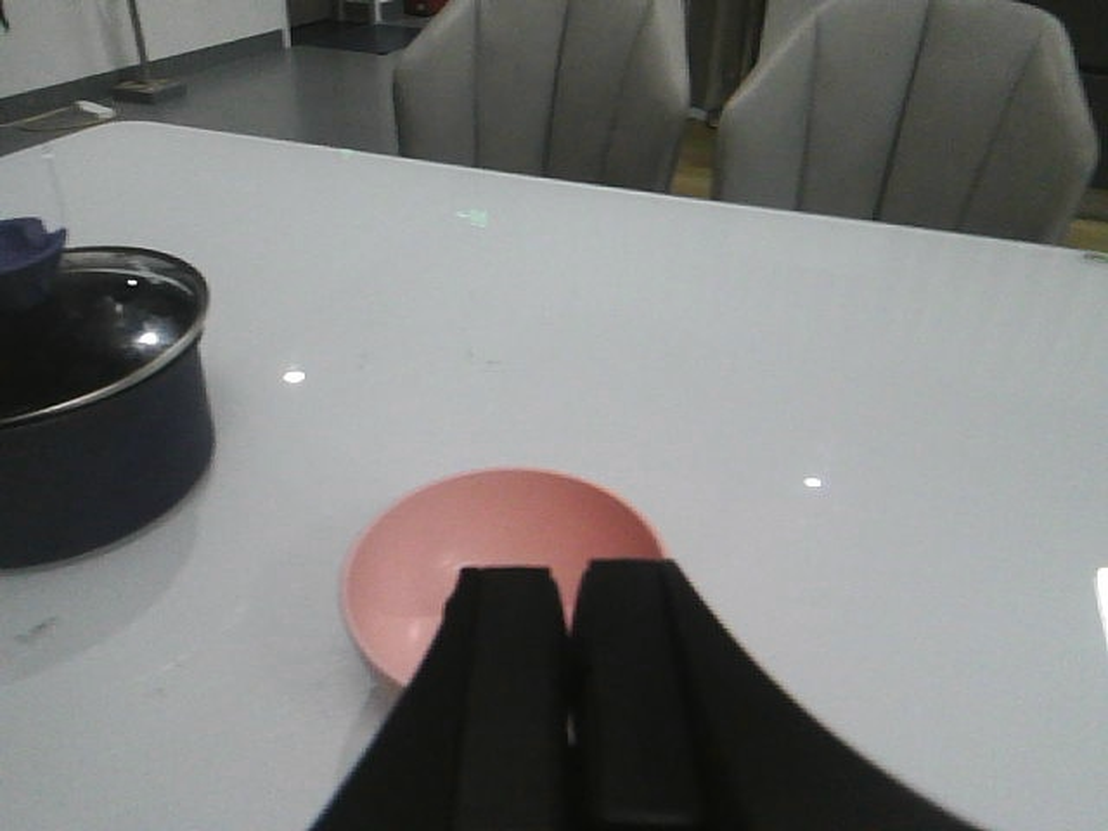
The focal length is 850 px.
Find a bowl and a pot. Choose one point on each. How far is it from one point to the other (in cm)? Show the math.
Bowl: at (509, 515), depth ≈ 41.4 cm
Pot: at (106, 414), depth ≈ 39.5 cm
Offset in the image plane ≈ 19.1 cm
Depth offset = 41.4 − 39.5 = 1.9 cm
Straight-line distance = √(offset in the image plane² + depth offset²) = √(19.1² + 1.9²) = 19.2 cm
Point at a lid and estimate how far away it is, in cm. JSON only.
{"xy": [116, 312], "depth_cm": 45.0}
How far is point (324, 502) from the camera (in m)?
0.473
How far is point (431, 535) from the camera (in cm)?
39.9
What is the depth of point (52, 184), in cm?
88.5
